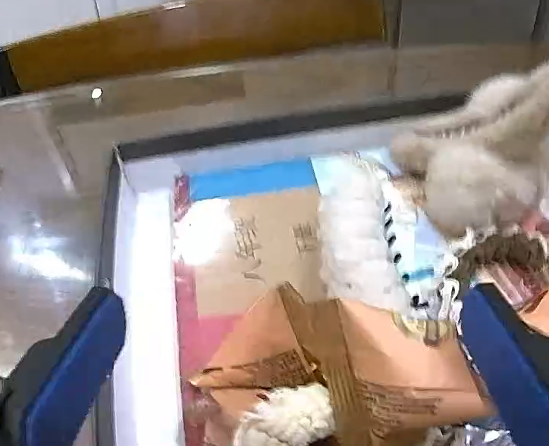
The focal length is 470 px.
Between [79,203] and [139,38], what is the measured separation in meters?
0.237

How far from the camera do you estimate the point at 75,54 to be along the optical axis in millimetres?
425

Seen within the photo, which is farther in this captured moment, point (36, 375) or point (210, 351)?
point (210, 351)

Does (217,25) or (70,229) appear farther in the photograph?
(217,25)

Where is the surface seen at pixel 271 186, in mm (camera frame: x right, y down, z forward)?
(-2, -20, 258)

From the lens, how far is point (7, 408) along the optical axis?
0.072m

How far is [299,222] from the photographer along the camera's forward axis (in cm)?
24.1

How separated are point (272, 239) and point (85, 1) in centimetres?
152.3

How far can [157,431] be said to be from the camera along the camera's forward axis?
0.178 metres

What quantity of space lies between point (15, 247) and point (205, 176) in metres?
0.129

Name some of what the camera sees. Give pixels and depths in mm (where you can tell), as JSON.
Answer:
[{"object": "tray", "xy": [125, 335]}, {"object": "paper packet", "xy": [368, 372], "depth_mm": 120}, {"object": "woolly ring", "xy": [298, 442]}]

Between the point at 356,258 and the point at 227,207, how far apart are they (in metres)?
0.093

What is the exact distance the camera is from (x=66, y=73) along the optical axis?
0.431 meters

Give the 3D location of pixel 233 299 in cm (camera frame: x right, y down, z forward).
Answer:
(-1.9, 3.6, 21.5)

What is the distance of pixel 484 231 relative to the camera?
0.691 feet

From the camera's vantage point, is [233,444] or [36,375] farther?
[233,444]

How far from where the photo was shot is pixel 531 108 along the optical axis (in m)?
0.184

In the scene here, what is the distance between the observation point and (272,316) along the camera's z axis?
15.8cm
